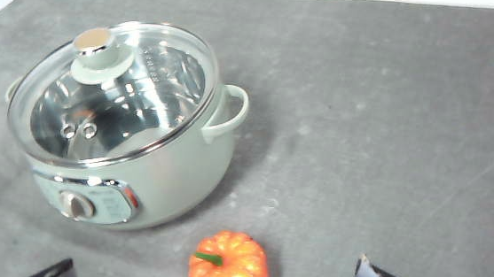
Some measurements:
Input: The knob near (x=77, y=207) won't move. To reach it, does the pot handle near (x=211, y=131) go up or down in the image?
Output: Down
Input: Which way along the image's horizontal axis does the pot handle near (x=211, y=131) need to go to meet the knob near (x=77, y=207)? Reply with left or right.
Output: Left
Input: Is the knob near (x=77, y=207) wider than 6cm across?
Output: No
